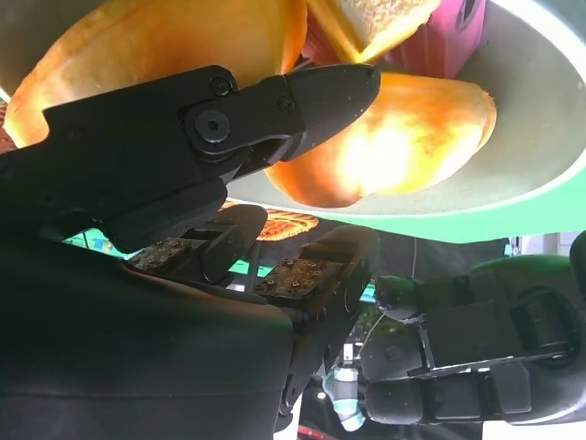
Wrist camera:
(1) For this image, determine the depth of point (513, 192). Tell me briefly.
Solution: Estimated at 16.1 centimeters.
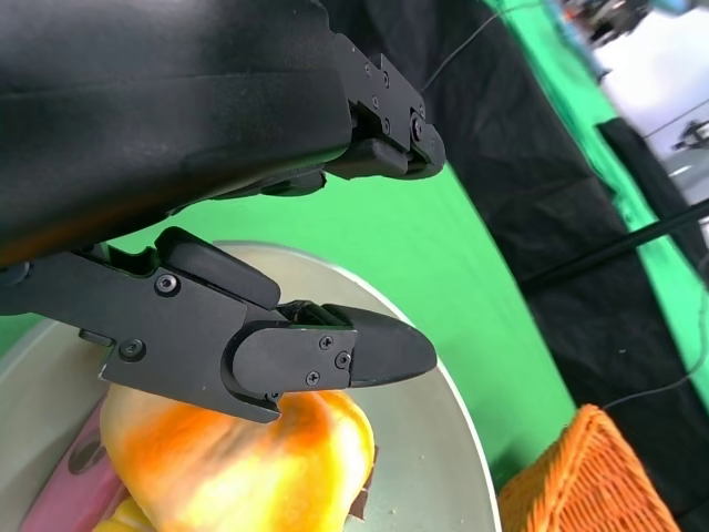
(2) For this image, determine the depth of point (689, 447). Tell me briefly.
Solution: Estimated at 68.2 centimeters.
